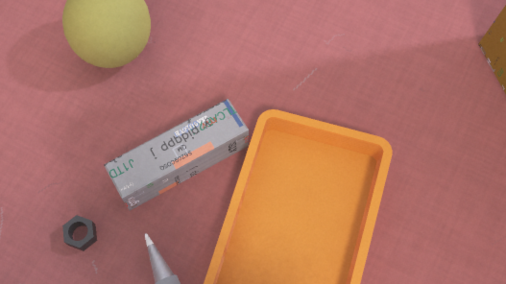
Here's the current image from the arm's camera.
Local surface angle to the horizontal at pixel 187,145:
0 degrees
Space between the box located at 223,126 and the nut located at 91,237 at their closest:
16 mm
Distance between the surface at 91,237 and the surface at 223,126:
73 mm
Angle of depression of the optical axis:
66 degrees
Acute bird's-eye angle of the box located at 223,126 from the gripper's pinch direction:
30 degrees
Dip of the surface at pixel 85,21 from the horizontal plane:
36 degrees
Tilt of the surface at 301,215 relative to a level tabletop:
0 degrees
